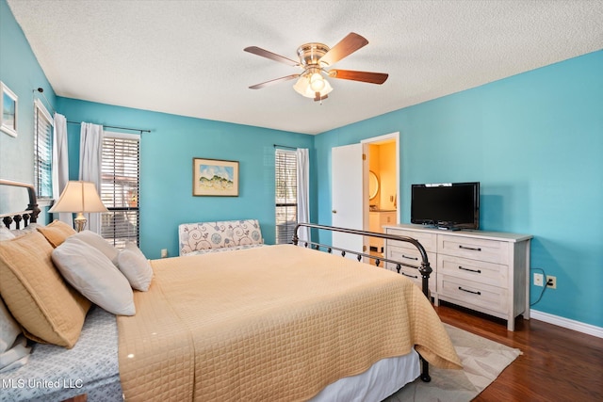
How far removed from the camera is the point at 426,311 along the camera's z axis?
1.68 metres

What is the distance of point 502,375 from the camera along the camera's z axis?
74.4 inches

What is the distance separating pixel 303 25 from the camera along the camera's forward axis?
78.4 inches

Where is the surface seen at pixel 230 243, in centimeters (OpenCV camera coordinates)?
(-109, 65, 425)

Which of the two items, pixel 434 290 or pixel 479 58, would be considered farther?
pixel 434 290

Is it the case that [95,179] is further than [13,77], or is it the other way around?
[95,179]

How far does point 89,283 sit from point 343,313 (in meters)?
1.14

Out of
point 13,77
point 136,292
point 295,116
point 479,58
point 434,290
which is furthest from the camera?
point 295,116

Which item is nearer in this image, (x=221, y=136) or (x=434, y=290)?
(x=434, y=290)

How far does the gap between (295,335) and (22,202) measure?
2.40 meters

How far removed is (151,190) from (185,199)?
47 centimetres

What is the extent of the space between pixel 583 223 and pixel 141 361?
11.3ft

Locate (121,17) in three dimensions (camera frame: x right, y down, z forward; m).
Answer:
(-1.24, -1.27, 1.91)

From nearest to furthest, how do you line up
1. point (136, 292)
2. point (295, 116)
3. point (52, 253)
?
point (52, 253), point (136, 292), point (295, 116)

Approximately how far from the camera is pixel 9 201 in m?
1.90

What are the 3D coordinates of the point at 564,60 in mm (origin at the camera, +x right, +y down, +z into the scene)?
(2421, -1290, 2545)

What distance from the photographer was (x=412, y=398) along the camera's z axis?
1650 mm

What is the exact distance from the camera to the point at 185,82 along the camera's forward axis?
9.68 ft

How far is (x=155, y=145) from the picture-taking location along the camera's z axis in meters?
3.96

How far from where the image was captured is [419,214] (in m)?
3.44

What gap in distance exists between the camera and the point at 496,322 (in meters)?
2.70

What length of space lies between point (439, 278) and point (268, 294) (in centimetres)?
233

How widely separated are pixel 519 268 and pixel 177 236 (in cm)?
419
